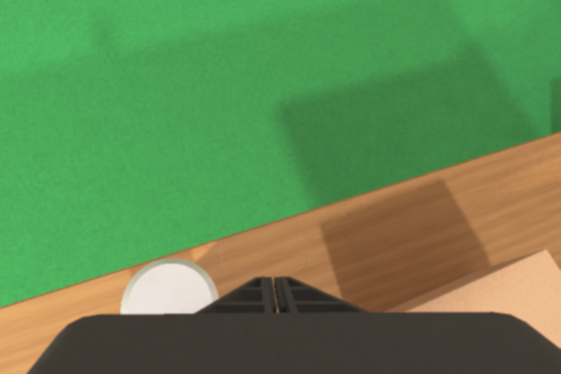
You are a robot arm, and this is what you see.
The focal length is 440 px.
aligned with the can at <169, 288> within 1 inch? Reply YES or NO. NO
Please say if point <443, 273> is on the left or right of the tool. right
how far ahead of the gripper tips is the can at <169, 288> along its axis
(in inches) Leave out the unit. 3.3
